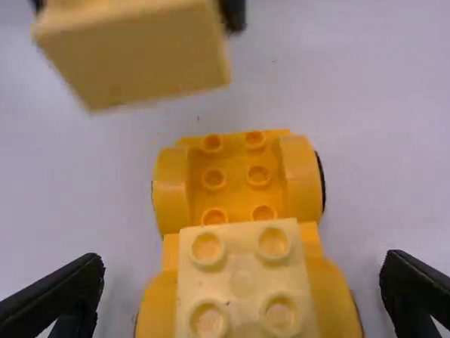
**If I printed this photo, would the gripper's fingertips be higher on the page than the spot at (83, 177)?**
no

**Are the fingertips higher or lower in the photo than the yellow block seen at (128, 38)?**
lower

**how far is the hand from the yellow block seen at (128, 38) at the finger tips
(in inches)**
2.9

